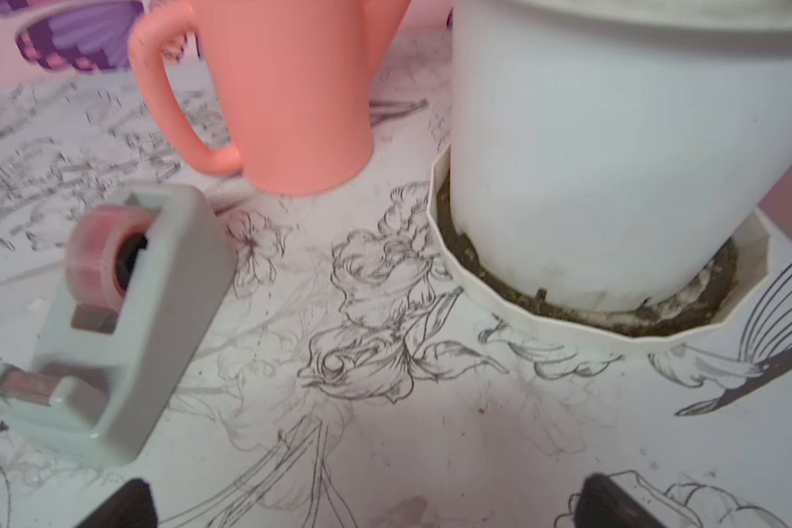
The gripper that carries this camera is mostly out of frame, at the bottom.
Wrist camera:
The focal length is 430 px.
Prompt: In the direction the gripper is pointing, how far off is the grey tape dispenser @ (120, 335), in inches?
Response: 3.3 inches in the pointing direction.

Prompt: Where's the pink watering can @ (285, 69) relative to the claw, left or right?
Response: Left.

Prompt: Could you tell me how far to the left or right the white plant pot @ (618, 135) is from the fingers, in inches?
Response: It's 3.1 inches to the right.

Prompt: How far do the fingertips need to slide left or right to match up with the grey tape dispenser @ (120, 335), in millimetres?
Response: My estimate is 103 millimetres to the left.

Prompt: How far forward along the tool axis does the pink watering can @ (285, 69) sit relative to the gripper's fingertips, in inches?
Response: Something like 7.0 inches.

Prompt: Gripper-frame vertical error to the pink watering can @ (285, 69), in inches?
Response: Go 2.8 inches up.

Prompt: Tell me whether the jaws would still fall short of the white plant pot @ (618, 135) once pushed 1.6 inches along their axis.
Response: yep

